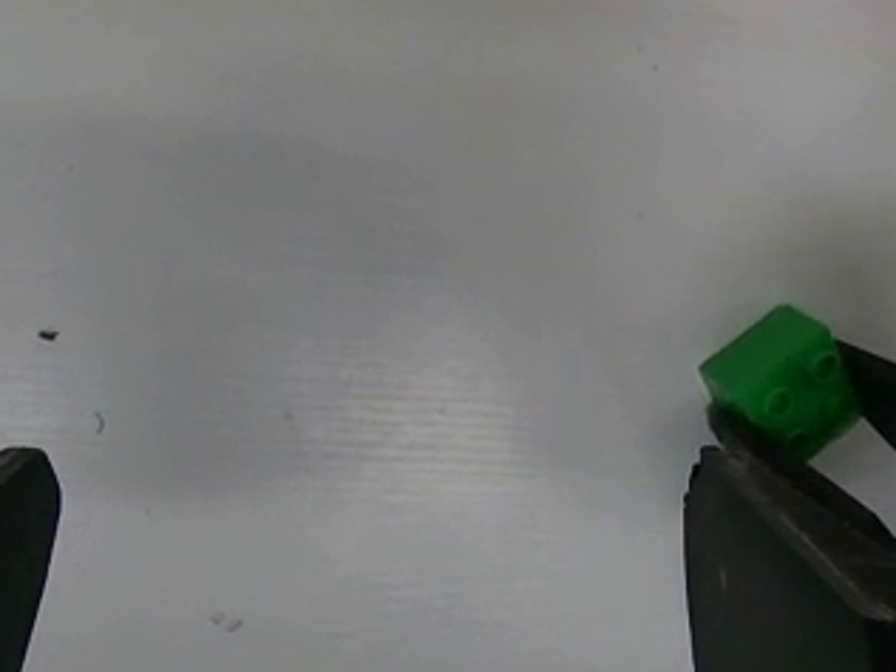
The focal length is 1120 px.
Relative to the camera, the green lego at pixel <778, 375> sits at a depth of 30.3 centimetres.
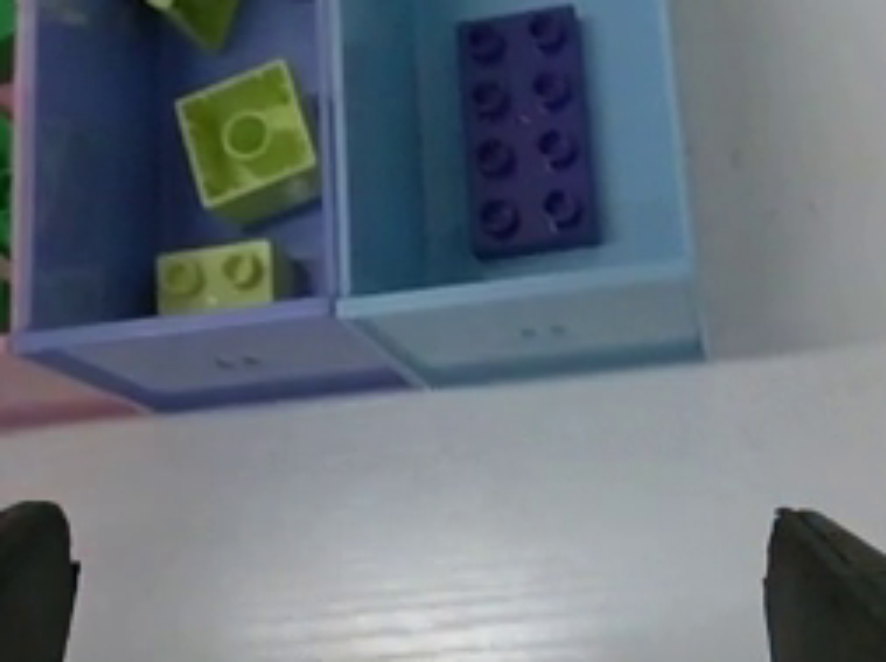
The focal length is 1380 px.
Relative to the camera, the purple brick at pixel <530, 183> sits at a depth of 34.6 centimetres.
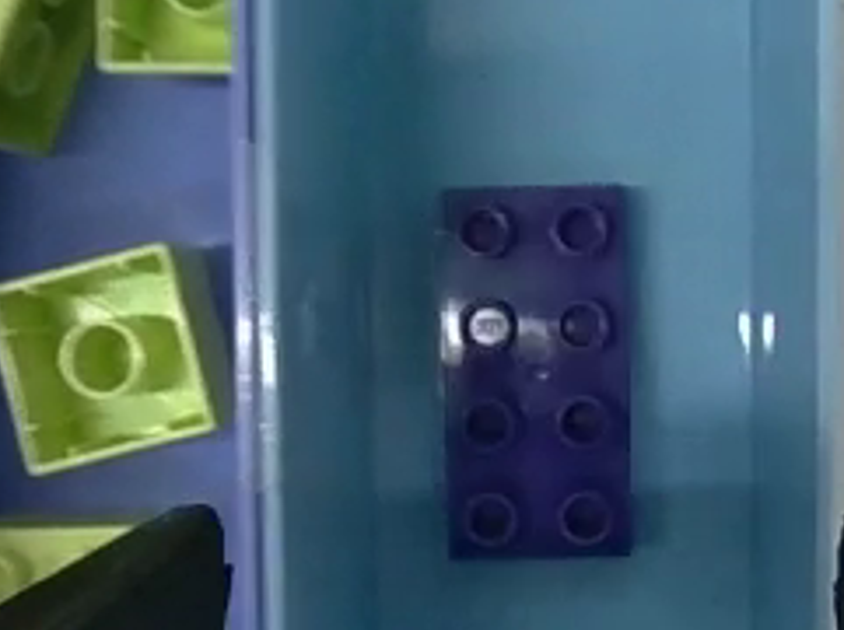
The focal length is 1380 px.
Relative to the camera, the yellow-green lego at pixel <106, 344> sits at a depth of 22.7 centimetres.
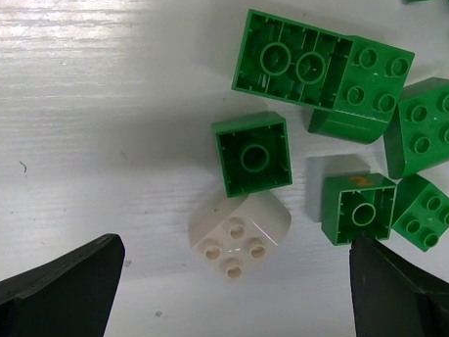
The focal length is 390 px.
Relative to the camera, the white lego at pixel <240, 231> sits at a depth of 18.9 centimetres.
